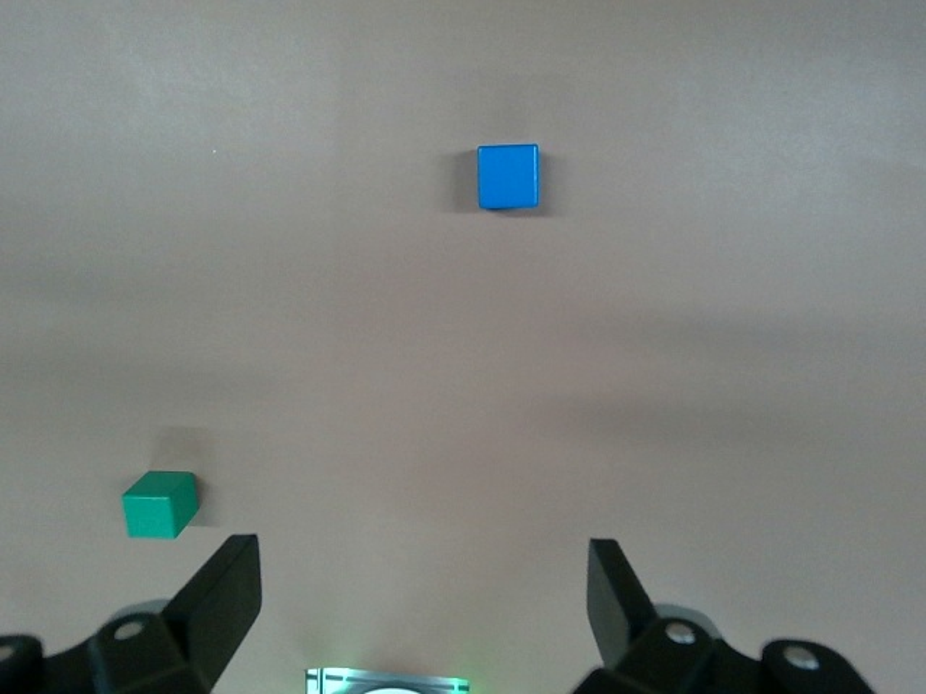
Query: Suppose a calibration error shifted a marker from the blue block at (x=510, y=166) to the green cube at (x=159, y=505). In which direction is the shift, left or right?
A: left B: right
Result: A: left
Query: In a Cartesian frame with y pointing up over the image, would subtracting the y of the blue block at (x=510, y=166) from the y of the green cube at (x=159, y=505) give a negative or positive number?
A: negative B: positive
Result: A: negative
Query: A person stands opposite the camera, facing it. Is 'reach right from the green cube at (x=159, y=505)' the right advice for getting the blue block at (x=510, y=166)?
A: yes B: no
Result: B: no
